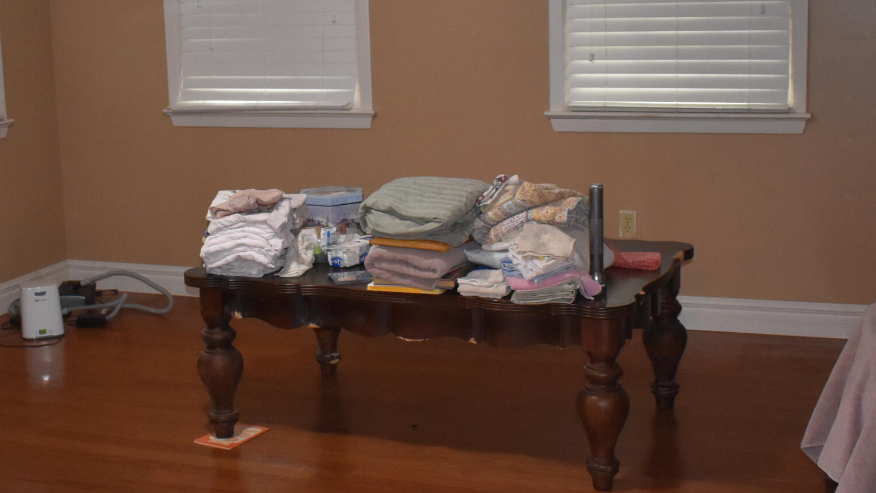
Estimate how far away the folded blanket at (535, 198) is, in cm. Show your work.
Opposite edges: (479, 221), (571, 189)
Physical span ≈ 29.4 cm
Span in the image = √((571 - 479)² + (221 - 189)²) = 97 px
Focal length ≈ 1300 px
Depth = focal length · physical span / span in the image = 1300 · 29.4 / 97 = 394.0 cm
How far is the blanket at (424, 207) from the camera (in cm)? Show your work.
Opposite edges: (362, 202), (474, 215)
Physical span ≈ 35.0 cm
Span in the image = √((474 - 362)² + (215 - 202)²) = 113 px
Depth = focal length · physical span / span in the image = 1300 · 35.0 / 113 = 402.7 cm
